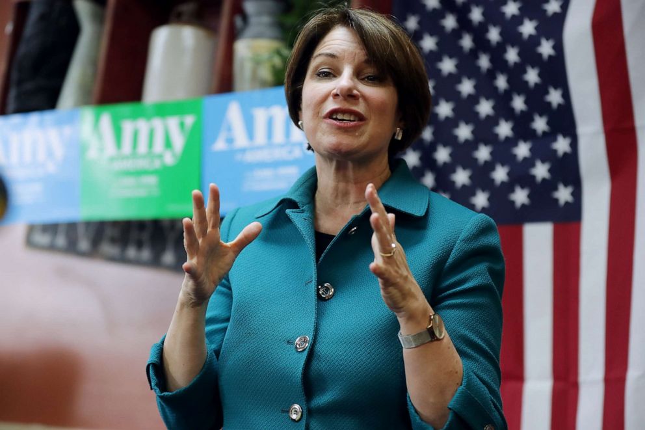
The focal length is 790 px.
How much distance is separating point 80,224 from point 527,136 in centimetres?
186

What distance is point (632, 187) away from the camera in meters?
2.22

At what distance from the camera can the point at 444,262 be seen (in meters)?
1.38

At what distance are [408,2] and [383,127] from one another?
1.11 meters

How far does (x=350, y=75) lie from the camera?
1.51 m

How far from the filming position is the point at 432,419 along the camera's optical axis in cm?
124

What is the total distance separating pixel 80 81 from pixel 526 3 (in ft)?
5.83

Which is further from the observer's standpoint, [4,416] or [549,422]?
[4,416]

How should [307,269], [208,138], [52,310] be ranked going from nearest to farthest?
[307,269] → [208,138] → [52,310]

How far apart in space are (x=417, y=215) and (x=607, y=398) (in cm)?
105

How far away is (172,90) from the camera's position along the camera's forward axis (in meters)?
2.97

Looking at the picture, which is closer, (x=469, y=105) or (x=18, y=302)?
(x=469, y=105)

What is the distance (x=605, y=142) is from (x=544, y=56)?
319 millimetres

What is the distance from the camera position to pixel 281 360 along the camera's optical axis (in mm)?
1361

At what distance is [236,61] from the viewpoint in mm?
2854

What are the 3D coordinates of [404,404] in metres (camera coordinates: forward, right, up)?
(1.31, 0.13, -0.31)

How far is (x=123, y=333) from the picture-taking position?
3.10 m

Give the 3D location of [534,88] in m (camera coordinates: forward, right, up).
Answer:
(2.38, 0.63, 0.38)

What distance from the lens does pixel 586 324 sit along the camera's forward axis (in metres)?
2.21

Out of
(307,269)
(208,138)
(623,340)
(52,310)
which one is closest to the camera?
(307,269)

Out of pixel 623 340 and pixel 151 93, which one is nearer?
pixel 623 340

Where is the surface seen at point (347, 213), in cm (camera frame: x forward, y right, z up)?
(154, 5, 0)

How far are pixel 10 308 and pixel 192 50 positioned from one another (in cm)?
135
